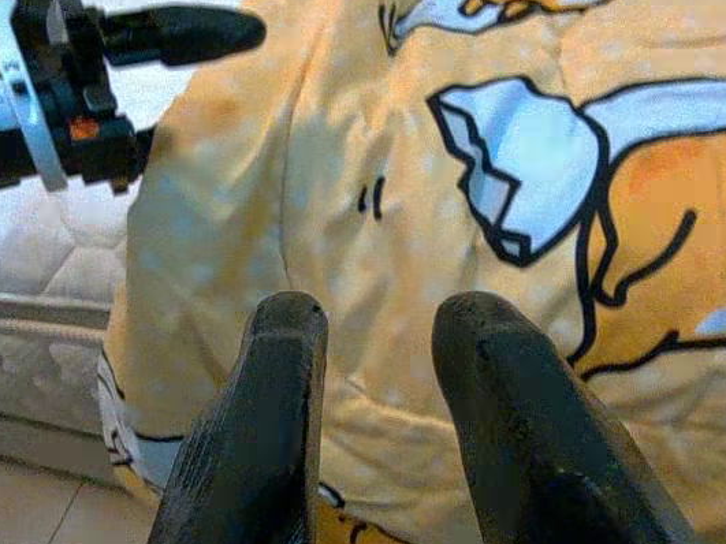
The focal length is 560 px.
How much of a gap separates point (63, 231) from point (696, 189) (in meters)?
0.408

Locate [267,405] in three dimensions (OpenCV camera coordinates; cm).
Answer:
(-1.2, 1.6, 6.6)

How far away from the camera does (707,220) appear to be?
0.269m

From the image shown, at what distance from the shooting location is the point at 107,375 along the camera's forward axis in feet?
1.288

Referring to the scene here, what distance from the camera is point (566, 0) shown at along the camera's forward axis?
377mm

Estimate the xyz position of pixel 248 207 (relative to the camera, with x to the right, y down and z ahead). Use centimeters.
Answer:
(-6.4, -3.6, 30.4)

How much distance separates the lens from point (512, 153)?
299 millimetres

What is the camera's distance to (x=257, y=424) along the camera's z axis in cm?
6.3

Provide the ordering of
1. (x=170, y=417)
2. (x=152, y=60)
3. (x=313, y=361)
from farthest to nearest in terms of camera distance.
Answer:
(x=170, y=417) > (x=152, y=60) > (x=313, y=361)

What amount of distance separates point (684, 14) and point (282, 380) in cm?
38.0

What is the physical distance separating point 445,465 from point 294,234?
158 millimetres

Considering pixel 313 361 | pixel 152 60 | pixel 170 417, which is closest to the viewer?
pixel 313 361

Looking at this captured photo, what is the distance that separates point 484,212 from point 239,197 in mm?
132

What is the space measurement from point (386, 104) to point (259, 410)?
0.922 ft

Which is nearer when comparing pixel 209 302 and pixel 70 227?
pixel 209 302

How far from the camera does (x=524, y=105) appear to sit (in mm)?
315

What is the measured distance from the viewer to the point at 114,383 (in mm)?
382

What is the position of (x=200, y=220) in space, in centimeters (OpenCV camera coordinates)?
(-9.0, -2.8, 30.3)

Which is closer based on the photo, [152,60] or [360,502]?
[152,60]

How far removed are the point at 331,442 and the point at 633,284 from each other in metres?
0.193

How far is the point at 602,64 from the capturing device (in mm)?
328

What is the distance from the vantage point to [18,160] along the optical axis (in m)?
0.237

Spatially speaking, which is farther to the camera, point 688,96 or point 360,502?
point 360,502
